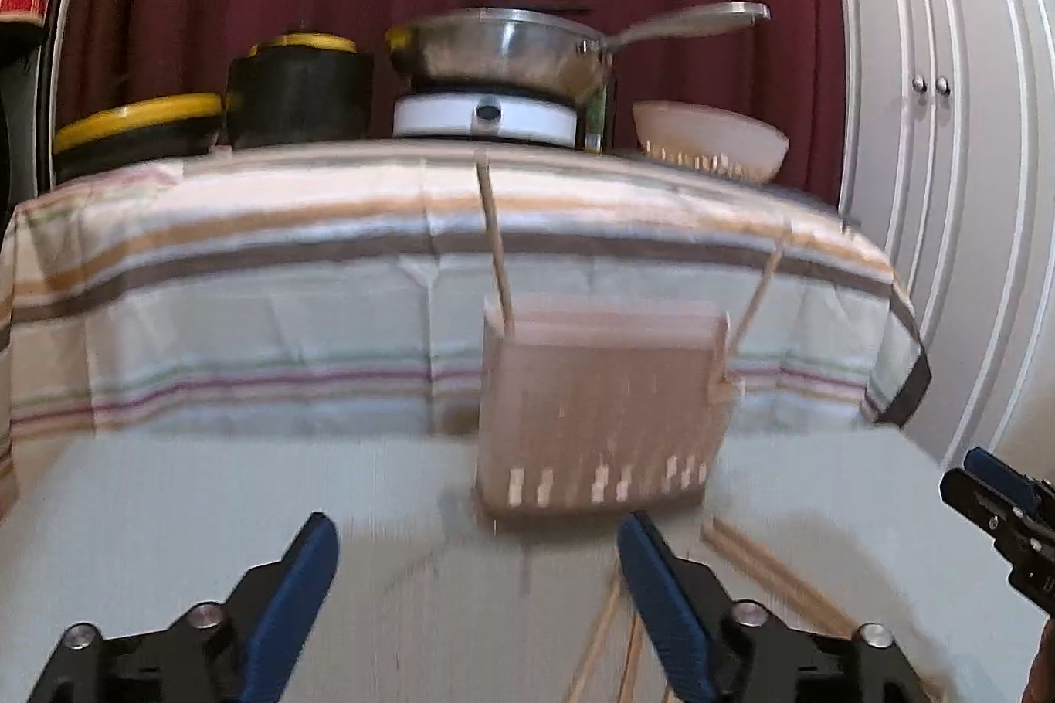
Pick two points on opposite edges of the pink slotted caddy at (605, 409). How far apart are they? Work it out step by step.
Real span: about 15.2 cm
Edges: (604, 517), (607, 302)
Span in the image = sqrt((607 - 604)^2 + (517 - 302)^2) = 215 px
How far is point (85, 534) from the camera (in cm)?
26.2
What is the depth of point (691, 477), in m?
0.333
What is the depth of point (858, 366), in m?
0.501
